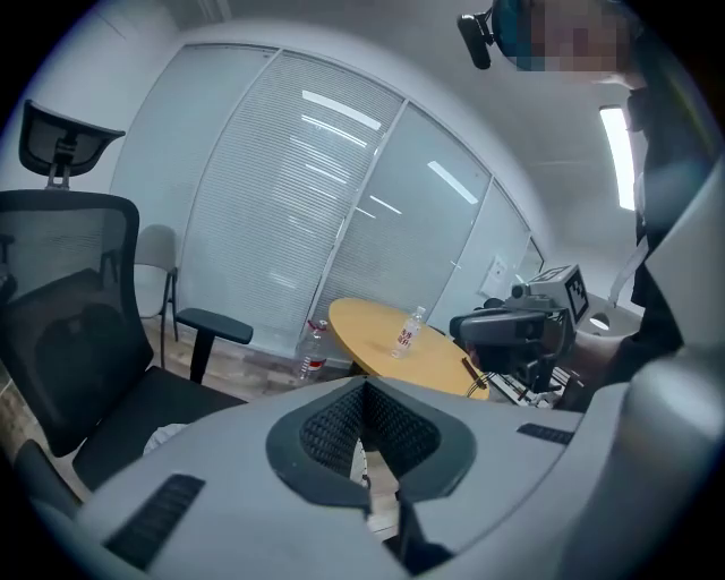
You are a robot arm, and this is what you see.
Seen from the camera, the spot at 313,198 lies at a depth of 42 inches.
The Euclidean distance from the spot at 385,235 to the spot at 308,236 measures 22 inches.
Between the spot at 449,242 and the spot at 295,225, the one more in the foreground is the spot at 295,225.
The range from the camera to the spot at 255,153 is 34 inches.
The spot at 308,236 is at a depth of 45 inches.
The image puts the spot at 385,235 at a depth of 49 inches.
